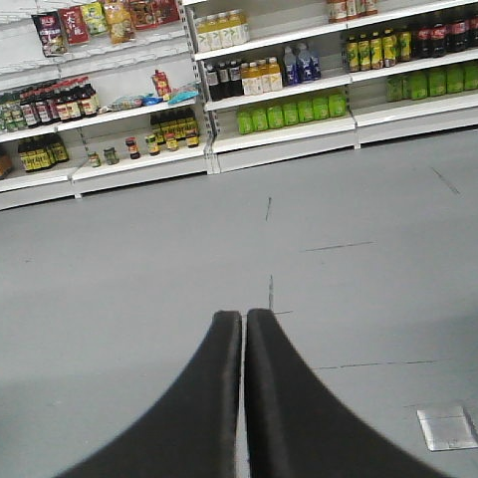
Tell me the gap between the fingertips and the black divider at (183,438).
~5.5 cm.
